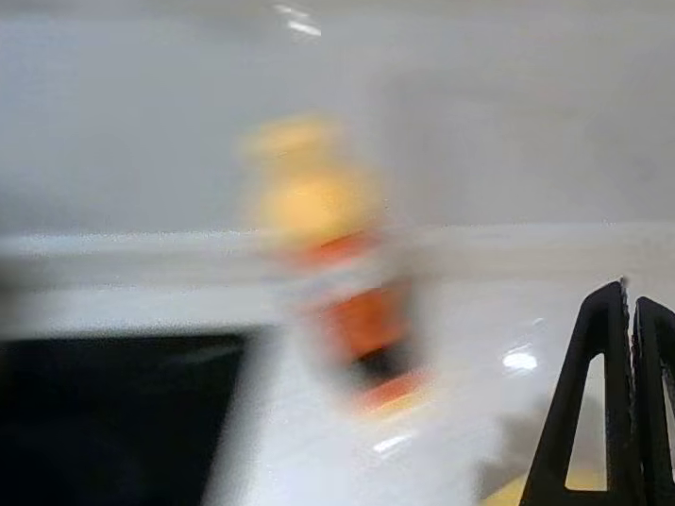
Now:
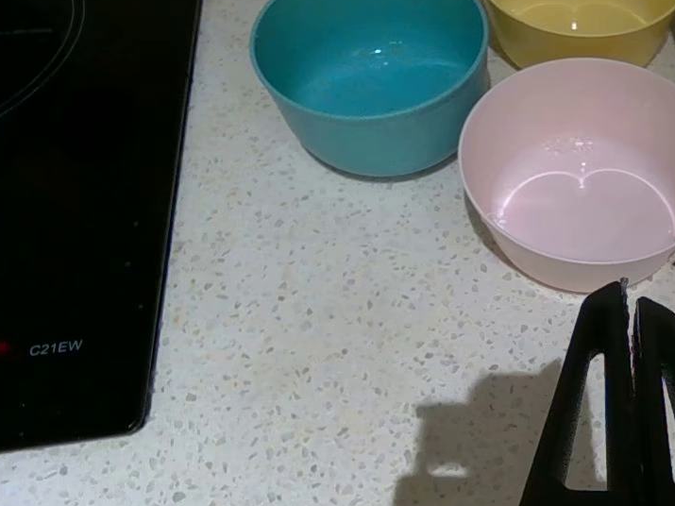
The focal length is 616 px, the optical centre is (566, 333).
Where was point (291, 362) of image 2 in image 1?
out of view
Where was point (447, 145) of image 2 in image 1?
out of view
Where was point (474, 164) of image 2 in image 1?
out of view
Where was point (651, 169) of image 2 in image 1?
out of view
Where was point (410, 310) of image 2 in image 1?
out of view
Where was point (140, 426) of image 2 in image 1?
out of view
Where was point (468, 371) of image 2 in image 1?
out of view
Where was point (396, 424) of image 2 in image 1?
out of view
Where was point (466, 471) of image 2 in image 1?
out of view
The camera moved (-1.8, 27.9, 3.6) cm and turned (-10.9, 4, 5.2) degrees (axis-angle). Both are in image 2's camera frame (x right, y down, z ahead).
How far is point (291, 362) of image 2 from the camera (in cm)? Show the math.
In image 1: out of view, so can't triangulate
Depth ≈ 27.3 cm
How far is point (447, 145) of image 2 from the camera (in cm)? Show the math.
In image 1: out of view, so can't triangulate
Depth ≈ 30.7 cm
